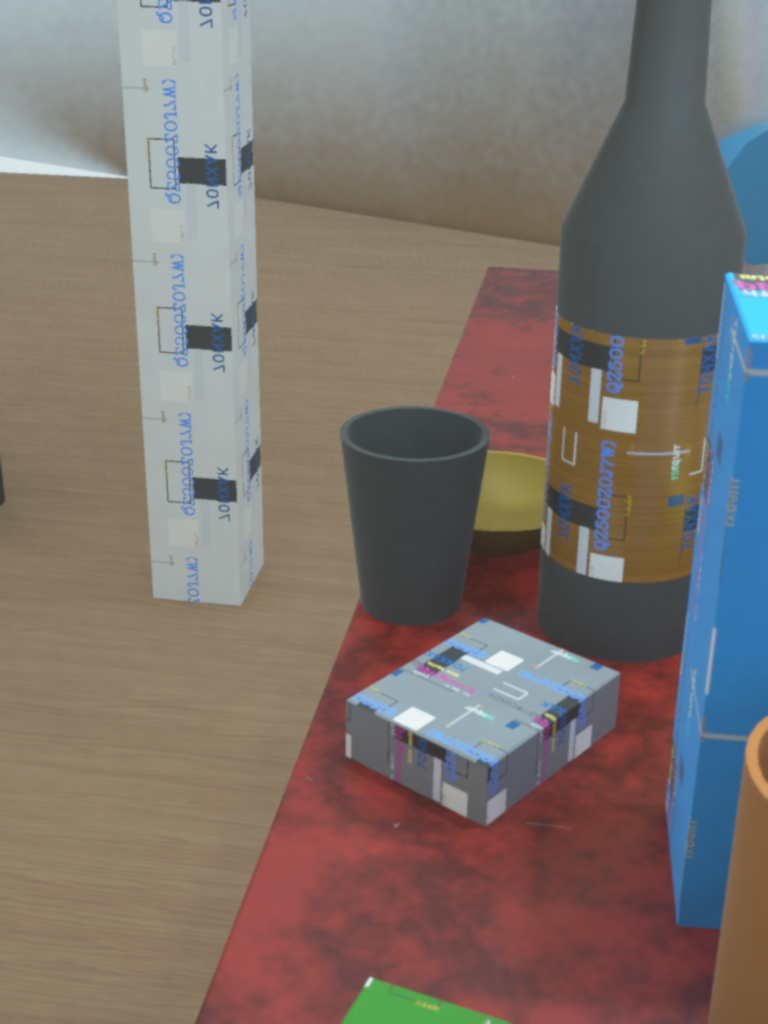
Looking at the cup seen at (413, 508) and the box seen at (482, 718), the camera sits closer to the box.
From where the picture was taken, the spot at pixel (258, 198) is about 4856 mm away.
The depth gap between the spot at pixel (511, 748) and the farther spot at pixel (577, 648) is 116 mm.
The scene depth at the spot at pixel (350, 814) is 542 mm.
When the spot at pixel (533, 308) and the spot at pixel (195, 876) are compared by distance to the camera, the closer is the spot at pixel (533, 308).
